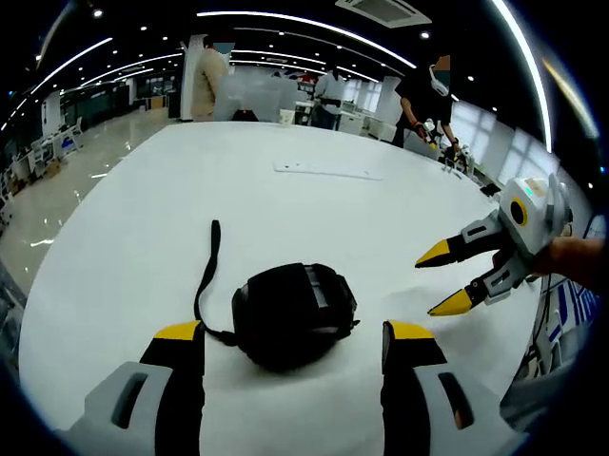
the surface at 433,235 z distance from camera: 36.9 centimetres
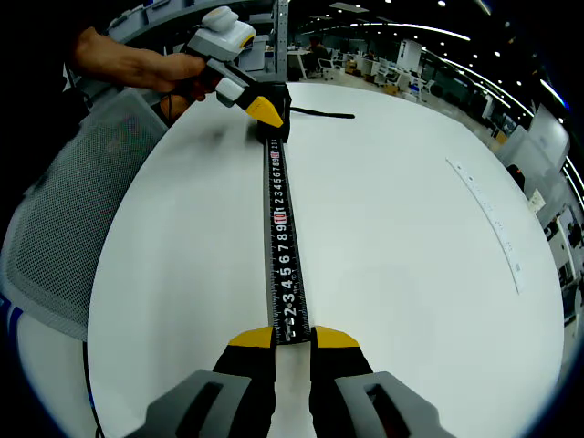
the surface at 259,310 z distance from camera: 13.6 centimetres
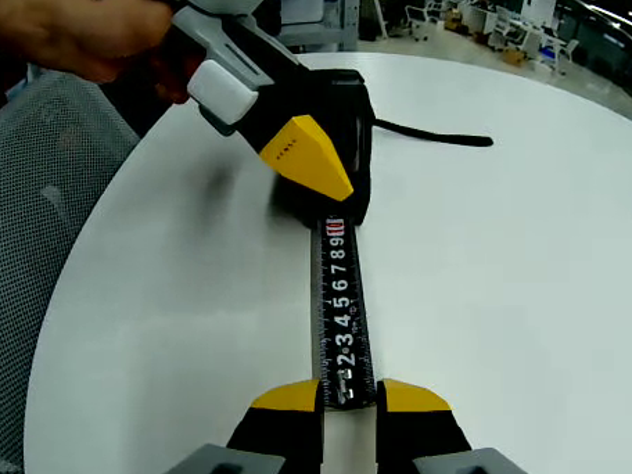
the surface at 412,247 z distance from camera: 18.0 centimetres
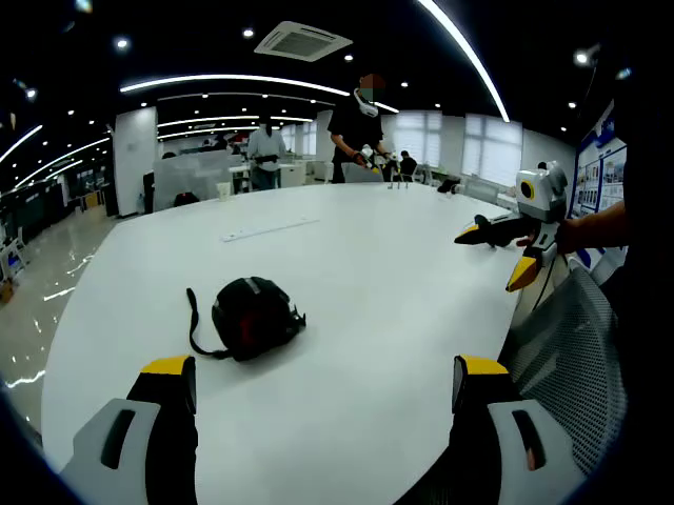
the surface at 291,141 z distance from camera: 573.8 centimetres
